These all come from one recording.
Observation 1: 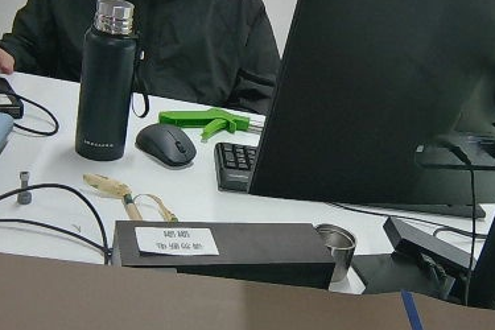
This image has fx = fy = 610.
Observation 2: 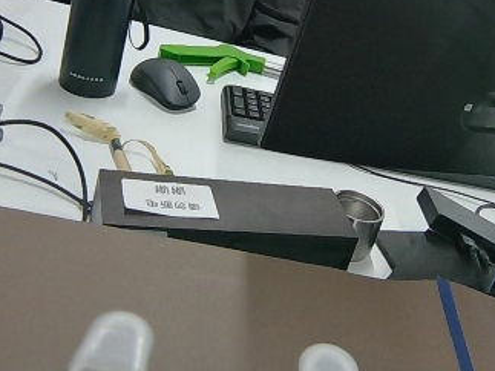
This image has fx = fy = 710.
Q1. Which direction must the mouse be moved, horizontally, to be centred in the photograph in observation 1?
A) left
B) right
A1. B)

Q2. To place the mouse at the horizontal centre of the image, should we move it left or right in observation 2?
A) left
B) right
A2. B)

